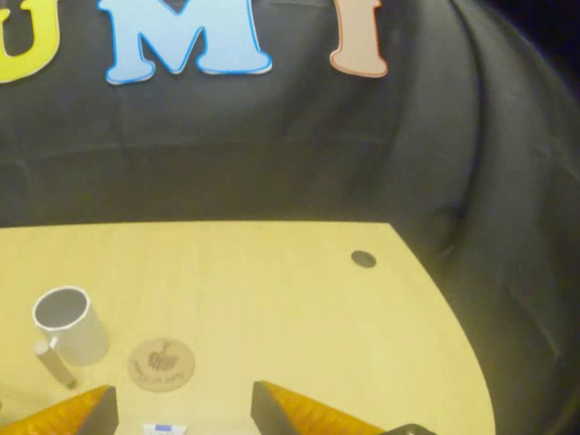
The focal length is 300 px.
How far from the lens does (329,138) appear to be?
752 mm

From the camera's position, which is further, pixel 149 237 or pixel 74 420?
pixel 149 237

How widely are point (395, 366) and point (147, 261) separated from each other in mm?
472

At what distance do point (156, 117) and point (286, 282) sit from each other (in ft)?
1.66

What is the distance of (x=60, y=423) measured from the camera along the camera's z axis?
0.193 ft

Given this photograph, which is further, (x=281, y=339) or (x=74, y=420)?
(x=281, y=339)

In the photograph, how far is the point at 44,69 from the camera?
450 mm

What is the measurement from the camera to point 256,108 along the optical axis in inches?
25.98

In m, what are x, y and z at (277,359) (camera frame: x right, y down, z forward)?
(-0.004, 0.206, 0.347)

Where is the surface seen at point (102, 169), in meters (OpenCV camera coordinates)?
(-0.459, -0.157, 0.631)

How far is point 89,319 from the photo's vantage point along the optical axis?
250mm

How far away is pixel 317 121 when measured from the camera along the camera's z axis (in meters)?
0.72

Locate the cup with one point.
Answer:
[71,325]

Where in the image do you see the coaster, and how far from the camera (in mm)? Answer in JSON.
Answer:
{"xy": [161, 364], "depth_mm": 293}

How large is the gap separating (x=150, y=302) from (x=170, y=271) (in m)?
0.09

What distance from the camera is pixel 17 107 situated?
46.4 centimetres

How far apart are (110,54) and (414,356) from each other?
0.89 m

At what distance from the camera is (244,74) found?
0.61m

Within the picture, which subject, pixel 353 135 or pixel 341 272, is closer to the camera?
pixel 341 272
